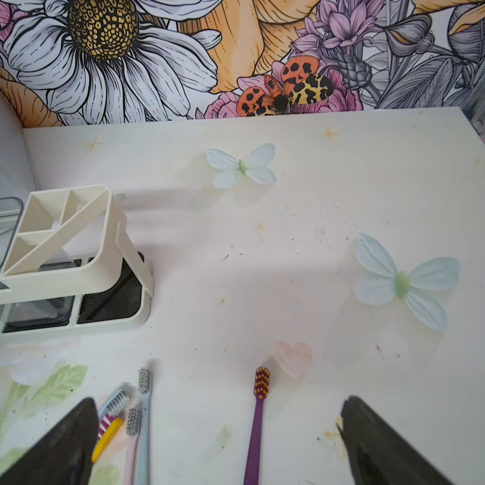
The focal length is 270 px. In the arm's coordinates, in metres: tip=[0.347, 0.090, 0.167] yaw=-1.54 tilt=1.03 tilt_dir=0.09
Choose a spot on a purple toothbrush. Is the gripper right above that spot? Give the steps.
Purple toothbrush: at (257, 419)
Going straight down, the gripper lands at: (238, 425)
Gap right in the picture ≈ 0.017 m
Gap up in the picture ≈ 0.004 m
Picture right, in the arm's axes = (cos(yaw), sin(yaw)) = (cos(-1.54), sin(-1.54)) = (0.031, -1.000)
Picture up, in the arm's axes = (-sin(yaw), cos(yaw)) = (1.000, 0.031)
Move = gap right * picture right + gap up * picture up = 0.017 * (0.031, -1.000) + 0.004 * (1.000, 0.031) = (0.005, -0.017) m
Target = tip + move = (0.347, 0.090) + (0.005, -0.017) = (0.352, 0.073) m
Distance to move = sqrt(0.005^2 + (-0.017)^2) = 0.018 m
Lined up (within 0.02 m)? 0.018 < 0.02, so yes
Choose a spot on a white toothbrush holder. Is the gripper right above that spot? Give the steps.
White toothbrush holder: at (61, 235)
Going straight down, the gripper lands at: (238, 425)
Gap right in the picture ≈ -0.130 m
Gap up in the picture ≈ 0.115 m
Picture right, in the arm's axes = (cos(yaw), sin(yaw)) = (cos(-1.54), sin(-1.54)) = (0.031, -1.000)
Picture up, in the arm's axes = (-sin(yaw), cos(yaw)) = (1.000, 0.031)
Move = gap right * picture right + gap up * picture up = -0.130 * (0.031, -1.000) + 0.115 * (1.000, 0.031) = (0.111, 0.134) m
Target = tip + move = (0.347, 0.090) + (0.111, 0.134) = (0.458, 0.224) m
Distance to move = sqrt(0.111^2 + 0.134^2) = 0.174 m
Lined up (within 0.02 m)? 0.174 >= 0.02, so no
